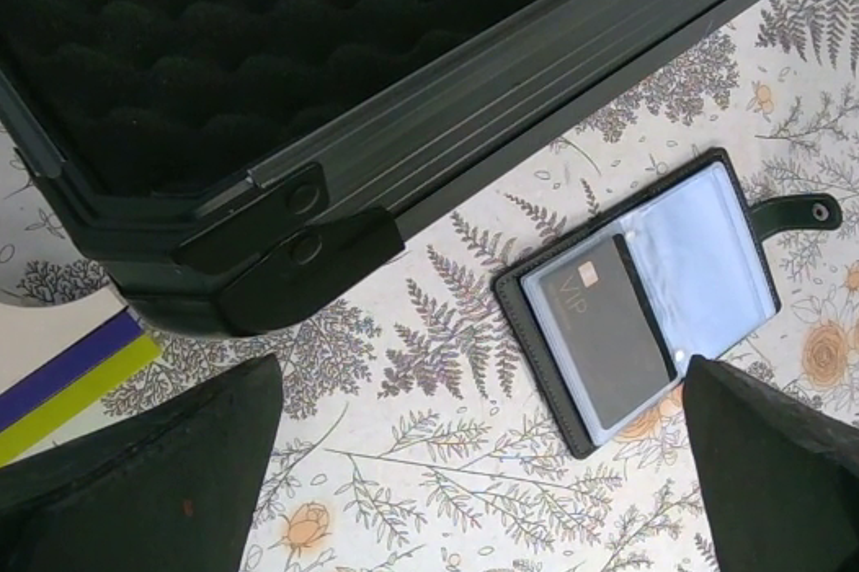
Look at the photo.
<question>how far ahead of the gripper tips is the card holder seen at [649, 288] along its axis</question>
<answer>15.0 centimetres</answer>
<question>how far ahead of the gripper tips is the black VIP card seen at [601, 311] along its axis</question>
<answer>13.2 centimetres</answer>
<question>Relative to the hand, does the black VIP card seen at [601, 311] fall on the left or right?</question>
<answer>right</answer>
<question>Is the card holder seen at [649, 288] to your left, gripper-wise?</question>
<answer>nope</answer>
